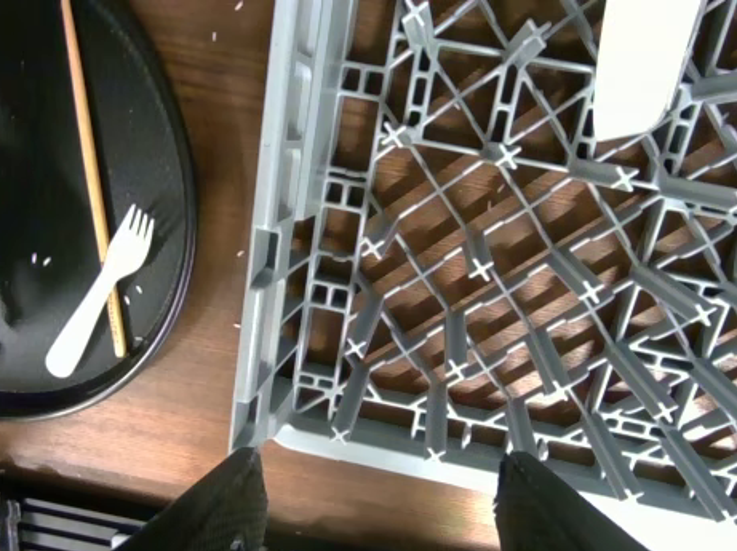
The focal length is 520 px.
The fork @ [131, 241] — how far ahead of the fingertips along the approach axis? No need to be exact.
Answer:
27 cm.
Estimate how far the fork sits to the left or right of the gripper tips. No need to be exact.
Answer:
Left 17 cm.
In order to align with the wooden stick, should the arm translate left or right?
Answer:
Left.
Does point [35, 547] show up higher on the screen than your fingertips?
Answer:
No.
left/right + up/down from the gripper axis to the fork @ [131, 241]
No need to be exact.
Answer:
Left 17 cm; down 5 cm.
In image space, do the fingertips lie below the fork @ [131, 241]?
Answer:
Yes.
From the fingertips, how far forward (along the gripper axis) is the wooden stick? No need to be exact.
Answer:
28 cm.
